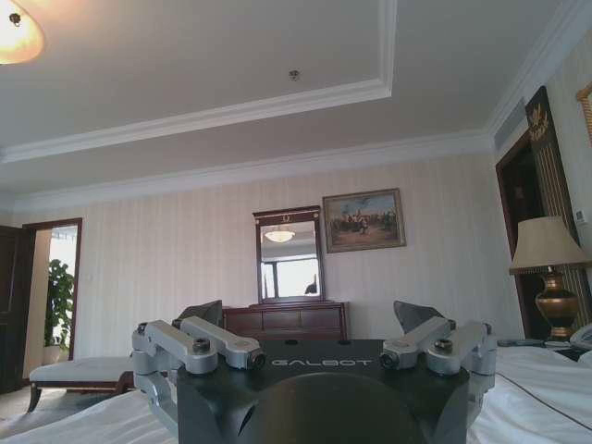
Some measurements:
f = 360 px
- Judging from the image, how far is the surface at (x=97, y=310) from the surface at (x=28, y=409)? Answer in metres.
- 1.10 metres.
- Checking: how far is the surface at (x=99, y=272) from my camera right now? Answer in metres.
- 4.19 metres.
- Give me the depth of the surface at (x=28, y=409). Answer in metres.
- 3.28 metres.
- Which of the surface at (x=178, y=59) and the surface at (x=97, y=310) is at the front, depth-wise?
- The surface at (x=178, y=59).
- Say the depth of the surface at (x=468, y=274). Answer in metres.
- 3.35 metres.
